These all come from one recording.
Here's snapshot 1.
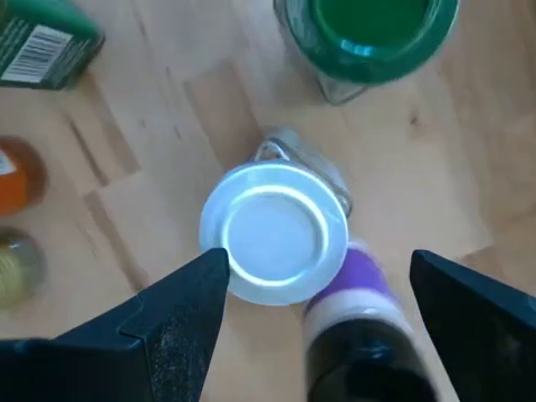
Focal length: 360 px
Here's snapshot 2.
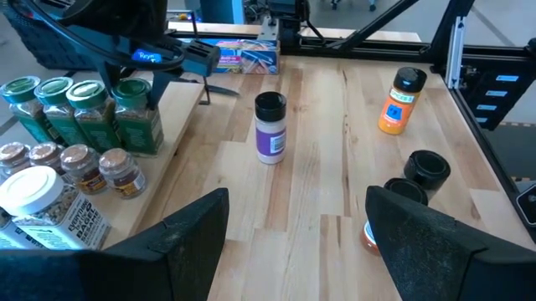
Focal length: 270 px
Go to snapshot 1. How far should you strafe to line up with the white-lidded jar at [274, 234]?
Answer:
Best guess: 0.5 in left.
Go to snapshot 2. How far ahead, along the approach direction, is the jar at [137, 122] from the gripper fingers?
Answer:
The jar at [137, 122]: 9.4 in.
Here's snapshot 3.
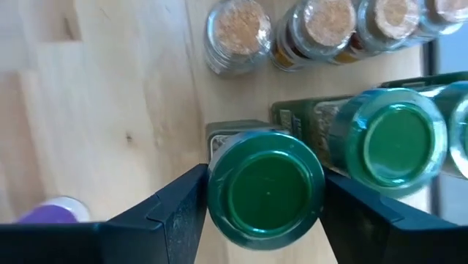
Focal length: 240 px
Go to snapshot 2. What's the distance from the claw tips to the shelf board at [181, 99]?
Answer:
17.3 in, roughly.
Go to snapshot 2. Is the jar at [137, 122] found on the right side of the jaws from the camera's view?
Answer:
No
